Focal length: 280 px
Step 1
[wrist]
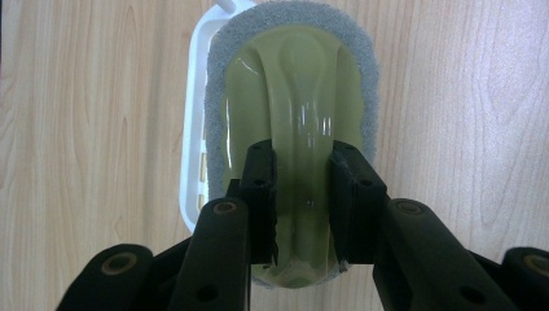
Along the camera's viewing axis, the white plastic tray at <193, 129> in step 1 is 8.1 inches out.
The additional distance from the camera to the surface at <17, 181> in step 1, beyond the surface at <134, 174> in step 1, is 2.3 inches.
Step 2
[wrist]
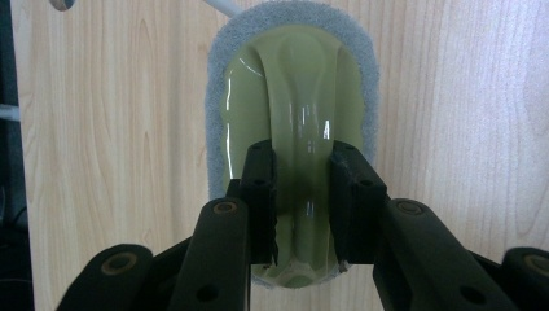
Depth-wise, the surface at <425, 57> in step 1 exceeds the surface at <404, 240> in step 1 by 4.3 inches.
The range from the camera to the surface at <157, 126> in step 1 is 9.5 inches.
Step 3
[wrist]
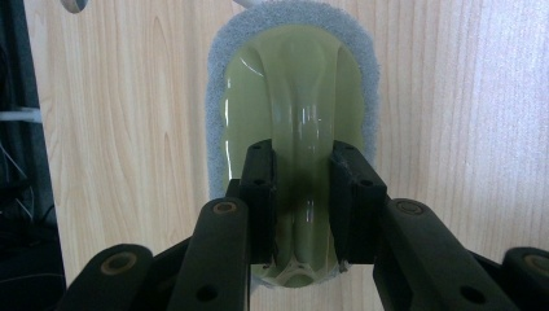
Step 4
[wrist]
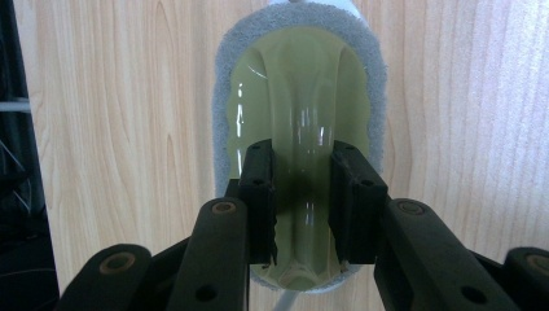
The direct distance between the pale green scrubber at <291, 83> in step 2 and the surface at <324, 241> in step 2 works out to 2.2 inches.
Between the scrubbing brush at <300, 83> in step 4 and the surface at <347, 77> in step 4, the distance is 0.9 inches.
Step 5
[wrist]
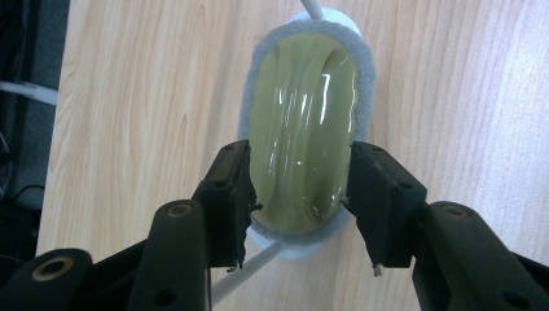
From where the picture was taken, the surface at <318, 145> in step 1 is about 3.8 inches away.
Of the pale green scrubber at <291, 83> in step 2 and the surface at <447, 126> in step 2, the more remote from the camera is the surface at <447, 126> in step 2.
